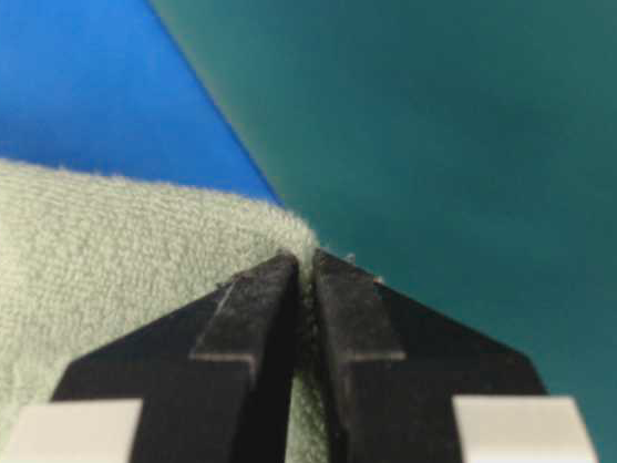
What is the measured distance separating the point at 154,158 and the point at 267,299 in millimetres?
209

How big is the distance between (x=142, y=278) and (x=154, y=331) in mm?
69

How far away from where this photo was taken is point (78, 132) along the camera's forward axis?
304mm

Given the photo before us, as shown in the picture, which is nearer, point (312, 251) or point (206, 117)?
point (312, 251)

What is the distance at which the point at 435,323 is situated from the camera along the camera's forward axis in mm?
101

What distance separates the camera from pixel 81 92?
1.014ft

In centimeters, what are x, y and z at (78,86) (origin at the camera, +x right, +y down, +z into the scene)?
(-9.8, -6.2, 30.9)

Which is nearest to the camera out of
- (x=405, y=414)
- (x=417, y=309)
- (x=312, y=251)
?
(x=405, y=414)

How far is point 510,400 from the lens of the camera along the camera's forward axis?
3.00 inches

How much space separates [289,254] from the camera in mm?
152

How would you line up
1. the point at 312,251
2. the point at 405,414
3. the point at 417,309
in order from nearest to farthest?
the point at 405,414, the point at 417,309, the point at 312,251

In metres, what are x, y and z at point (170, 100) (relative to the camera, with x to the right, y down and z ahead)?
(-0.061, -0.058, 0.318)

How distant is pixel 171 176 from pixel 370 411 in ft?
0.808

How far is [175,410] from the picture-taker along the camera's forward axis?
0.077m

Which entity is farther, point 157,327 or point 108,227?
point 108,227

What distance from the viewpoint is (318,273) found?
133 millimetres

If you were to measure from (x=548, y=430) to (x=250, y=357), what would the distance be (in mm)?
37

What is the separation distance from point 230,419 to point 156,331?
0.025 metres

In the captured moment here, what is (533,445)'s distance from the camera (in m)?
0.069

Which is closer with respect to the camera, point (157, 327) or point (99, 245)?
point (157, 327)

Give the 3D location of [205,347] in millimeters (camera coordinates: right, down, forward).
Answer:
(-13, 15, 93)

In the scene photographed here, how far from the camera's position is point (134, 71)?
12.51 inches

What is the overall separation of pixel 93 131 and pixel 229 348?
0.235 metres
